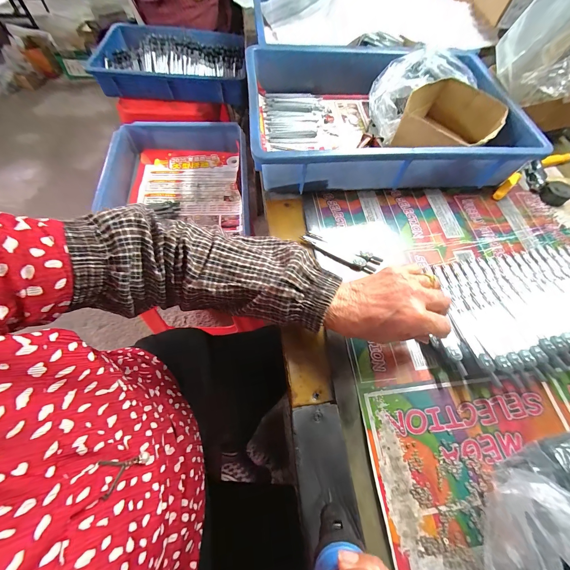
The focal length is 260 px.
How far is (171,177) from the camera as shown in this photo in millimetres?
636

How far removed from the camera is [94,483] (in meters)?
0.203

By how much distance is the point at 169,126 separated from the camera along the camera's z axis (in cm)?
61.1

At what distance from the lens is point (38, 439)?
0.597ft

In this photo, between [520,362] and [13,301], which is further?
[520,362]

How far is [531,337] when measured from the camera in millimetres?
295

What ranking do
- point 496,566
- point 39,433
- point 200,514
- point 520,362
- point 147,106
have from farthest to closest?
point 147,106
point 200,514
point 520,362
point 496,566
point 39,433

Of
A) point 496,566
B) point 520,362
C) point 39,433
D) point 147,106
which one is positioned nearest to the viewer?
point 39,433

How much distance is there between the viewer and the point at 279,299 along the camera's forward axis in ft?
0.811

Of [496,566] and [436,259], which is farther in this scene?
[436,259]

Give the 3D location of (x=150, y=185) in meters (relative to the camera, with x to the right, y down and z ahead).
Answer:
(-0.319, -0.237, 0.623)

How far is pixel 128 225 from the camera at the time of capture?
0.796ft

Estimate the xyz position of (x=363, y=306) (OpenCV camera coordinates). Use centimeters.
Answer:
(7.3, 2.0, 24.2)

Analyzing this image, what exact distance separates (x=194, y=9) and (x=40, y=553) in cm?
140.1

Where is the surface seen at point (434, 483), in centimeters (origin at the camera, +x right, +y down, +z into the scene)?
(14.5, 19.2, 25.4)

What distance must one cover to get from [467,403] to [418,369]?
0.195ft

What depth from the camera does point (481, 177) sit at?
41.9 cm

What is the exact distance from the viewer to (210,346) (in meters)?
0.524

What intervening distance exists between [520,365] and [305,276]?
247 mm

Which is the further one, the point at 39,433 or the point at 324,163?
the point at 324,163

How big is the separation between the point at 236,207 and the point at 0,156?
152.7cm

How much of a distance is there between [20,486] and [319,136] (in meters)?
0.551

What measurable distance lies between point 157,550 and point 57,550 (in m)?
0.097
